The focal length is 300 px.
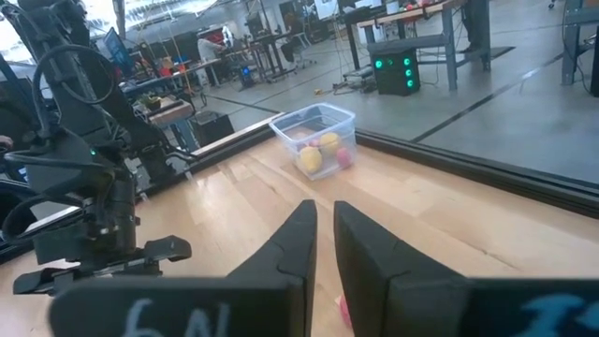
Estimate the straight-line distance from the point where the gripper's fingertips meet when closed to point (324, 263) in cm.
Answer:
26.5

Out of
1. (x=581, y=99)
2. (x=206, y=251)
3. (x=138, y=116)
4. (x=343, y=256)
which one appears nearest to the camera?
(x=343, y=256)

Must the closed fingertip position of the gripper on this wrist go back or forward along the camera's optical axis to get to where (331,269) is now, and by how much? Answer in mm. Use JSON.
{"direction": "forward", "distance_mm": 236}

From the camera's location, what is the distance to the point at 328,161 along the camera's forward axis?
536mm

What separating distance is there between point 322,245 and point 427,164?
0.717 ft

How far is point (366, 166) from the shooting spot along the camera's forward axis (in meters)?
0.54

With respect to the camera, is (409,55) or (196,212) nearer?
(196,212)

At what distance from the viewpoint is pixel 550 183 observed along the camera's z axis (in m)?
0.34

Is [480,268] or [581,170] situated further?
[581,170]

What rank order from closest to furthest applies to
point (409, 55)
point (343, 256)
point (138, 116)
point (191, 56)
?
point (343, 256) < point (138, 116) < point (409, 55) < point (191, 56)

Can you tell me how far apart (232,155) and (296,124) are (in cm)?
21.8

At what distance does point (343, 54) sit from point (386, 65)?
1.10m

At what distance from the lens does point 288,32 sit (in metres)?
4.47

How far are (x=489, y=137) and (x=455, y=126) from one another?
332mm

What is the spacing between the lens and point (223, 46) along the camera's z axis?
4.30m

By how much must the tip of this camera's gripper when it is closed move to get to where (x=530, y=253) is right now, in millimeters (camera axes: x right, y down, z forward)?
(205, 62, 174)

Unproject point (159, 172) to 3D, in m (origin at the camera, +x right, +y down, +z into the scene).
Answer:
(-0.336, 0.012, 0.716)

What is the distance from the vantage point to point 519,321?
0.04 metres

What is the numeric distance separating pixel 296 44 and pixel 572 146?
3.71 meters

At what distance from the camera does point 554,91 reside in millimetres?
2393

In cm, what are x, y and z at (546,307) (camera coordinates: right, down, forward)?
(2.9, 1.6, 3.5)

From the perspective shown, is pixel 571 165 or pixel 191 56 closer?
pixel 571 165

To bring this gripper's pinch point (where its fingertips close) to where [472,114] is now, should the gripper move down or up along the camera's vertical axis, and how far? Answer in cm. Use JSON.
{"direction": "up", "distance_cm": 45.3}

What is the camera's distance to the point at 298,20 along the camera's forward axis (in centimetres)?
442.5

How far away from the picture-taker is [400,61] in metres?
3.23

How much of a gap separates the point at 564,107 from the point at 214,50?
396.7 centimetres

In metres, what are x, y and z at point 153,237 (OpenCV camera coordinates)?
(-0.261, 0.123, 0.533)
